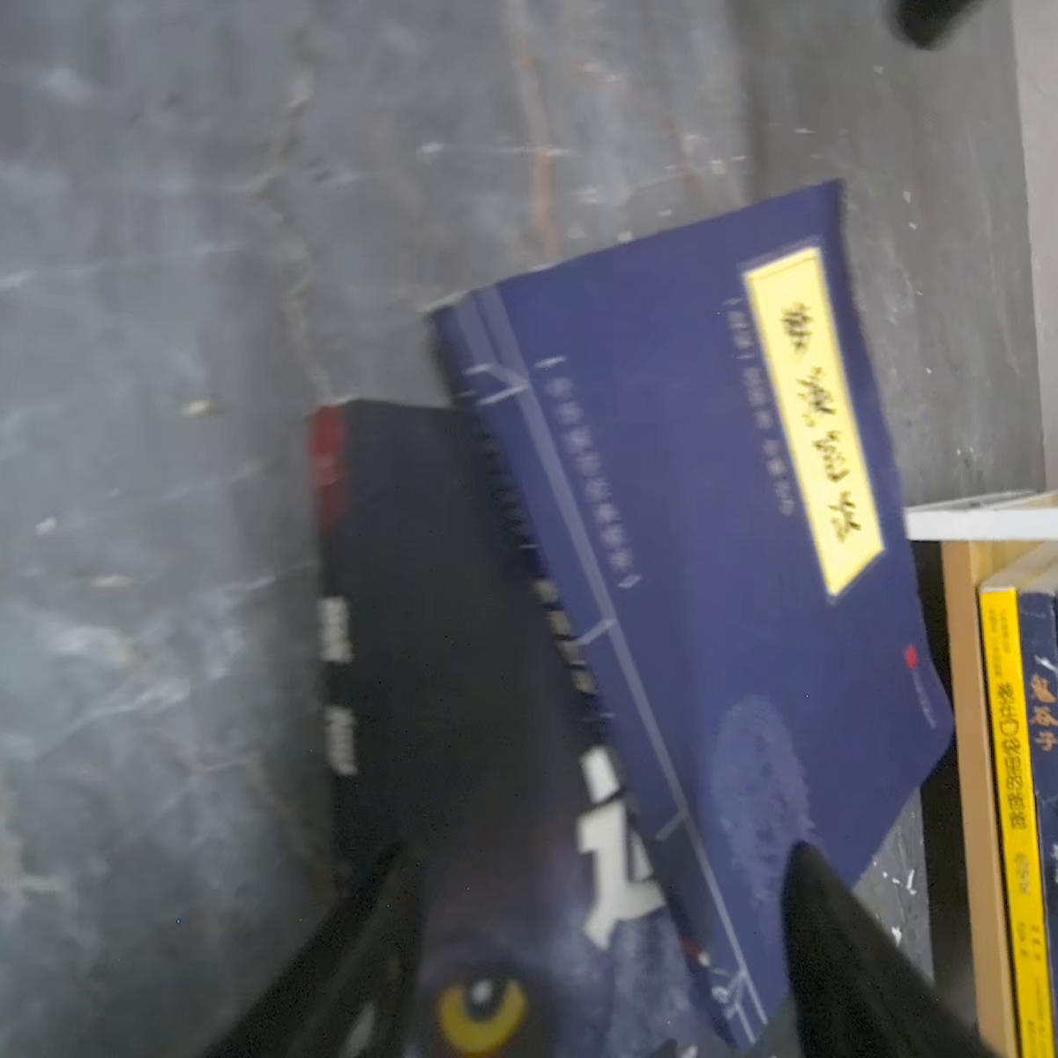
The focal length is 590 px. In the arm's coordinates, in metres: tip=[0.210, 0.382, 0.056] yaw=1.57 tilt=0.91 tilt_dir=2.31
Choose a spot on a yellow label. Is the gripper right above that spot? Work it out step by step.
Yellow label: at (785, 284)
Spot straight below the gripper: (506, 815)
Error right in the picture ≈ 0.073 m
Error up in the picture ≈ 0.121 m
Picture right, in the arm's axes = (cos(yaw), sin(yaw)) = (cos(1.57), sin(1.57)) = (0.001, 1.000)
Picture up, in the arm's axes = (-sin(yaw), cos(yaw)) = (-1.000, 0.001)
Move = error right · picture right + error up · picture up = 0.073 · (0.001, 1.000) + 0.121 · (-1.000, 0.001) = (-0.121, 0.073) m
Goal = tip + move = (0.210, 0.382) + (-0.121, 0.073) = (0.089, 0.455) m
Length of the move = √((-0.121)² + 0.073²) = 0.141 m
Lined up (within 0.02 m)? 0.141 ≥ 0.02, so no
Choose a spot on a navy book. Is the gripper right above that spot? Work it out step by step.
Navy book: at (667, 383)
Spot straight below the gripper: (506, 815)
Error right in the picture ≈ 0.032 m
Error up in the picture ≈ 0.086 m
Picture right, in the arm's axes = (cos(yaw), sin(yaw)) = (cos(1.57), sin(1.57)) = (0.001, 1.000)
Picture up, in the arm's axes = (-sin(yaw), cos(yaw)) = (-1.000, 0.001)
Move = error right · picture right + error up · picture up = 0.032 · (0.001, 1.000) + 0.086 · (-1.000, 0.001) = (-0.086, 0.032) m
Goal = tip + move = (0.210, 0.382) + (-0.086, 0.032) = (0.124, 0.414) m
Length of the move = √((-0.086)² + 0.032²) = 0.092 m
Lined up (within 0.02 m)? 0.092 ≥ 0.02, so no
